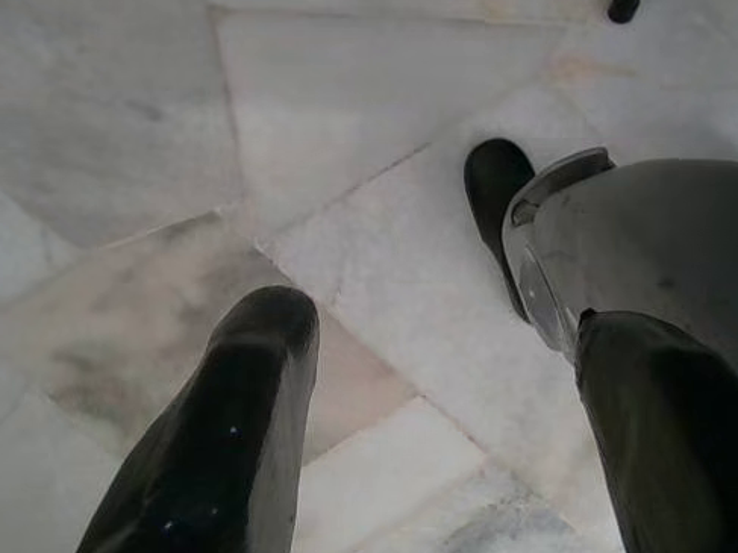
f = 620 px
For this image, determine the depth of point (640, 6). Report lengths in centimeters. 57.0 cm.
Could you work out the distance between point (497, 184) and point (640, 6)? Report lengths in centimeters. 21.8 cm.
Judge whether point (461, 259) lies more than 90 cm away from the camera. No.
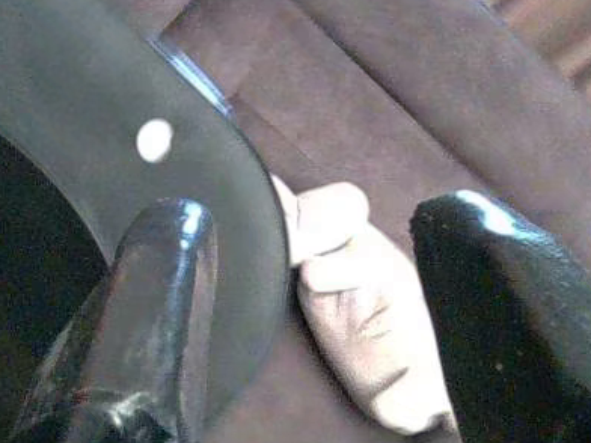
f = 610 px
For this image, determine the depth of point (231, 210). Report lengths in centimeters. 41.0 cm.
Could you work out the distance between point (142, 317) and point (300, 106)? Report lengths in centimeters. 100.5 cm.
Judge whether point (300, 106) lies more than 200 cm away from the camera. No.
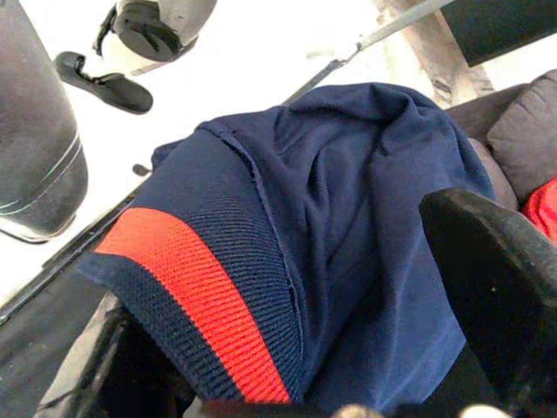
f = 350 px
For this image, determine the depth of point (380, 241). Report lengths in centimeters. 11.3 cm.
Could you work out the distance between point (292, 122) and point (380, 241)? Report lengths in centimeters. 5.8 cm.
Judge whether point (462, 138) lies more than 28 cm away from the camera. No.
